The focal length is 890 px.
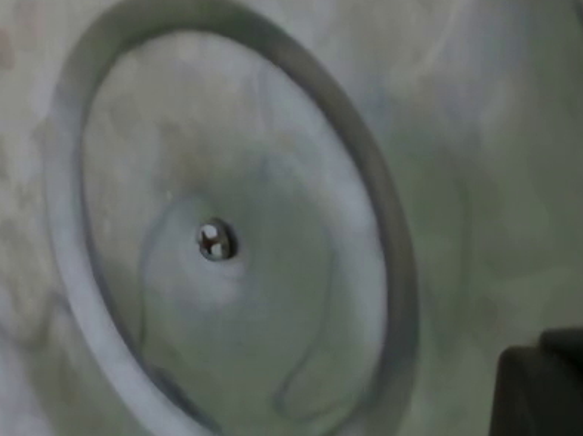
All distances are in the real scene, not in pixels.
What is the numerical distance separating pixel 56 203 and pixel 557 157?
13.0cm

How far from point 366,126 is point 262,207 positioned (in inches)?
1.42

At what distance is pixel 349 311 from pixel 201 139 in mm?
49

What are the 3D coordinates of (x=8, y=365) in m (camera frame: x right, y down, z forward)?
(-0.073, 0.038, 0.228)

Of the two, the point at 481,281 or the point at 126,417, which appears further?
the point at 126,417

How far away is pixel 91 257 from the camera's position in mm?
217

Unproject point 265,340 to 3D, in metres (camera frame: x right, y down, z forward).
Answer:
(-0.006, 0.026, 0.192)

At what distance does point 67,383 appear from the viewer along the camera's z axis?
225 millimetres

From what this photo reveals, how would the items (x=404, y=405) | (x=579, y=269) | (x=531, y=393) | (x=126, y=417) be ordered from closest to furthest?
(x=531, y=393)
(x=579, y=269)
(x=404, y=405)
(x=126, y=417)

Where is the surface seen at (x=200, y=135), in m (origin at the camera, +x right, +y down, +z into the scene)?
(-0.019, -0.018, 0.190)

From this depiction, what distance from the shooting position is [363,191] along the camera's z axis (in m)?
0.16

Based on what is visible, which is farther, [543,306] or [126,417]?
[126,417]

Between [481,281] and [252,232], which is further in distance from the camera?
[252,232]

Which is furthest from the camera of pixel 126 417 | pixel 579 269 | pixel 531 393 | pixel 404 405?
pixel 126 417

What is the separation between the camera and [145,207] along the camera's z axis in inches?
8.07

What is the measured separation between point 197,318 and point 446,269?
0.07 meters

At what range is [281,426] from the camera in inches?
7.68

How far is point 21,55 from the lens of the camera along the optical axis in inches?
7.83

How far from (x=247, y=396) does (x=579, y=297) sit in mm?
89

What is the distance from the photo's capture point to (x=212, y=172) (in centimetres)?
19.2

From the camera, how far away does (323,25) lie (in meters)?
0.15

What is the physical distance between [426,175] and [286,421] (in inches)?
2.79

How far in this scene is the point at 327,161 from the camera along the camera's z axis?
16.8 centimetres
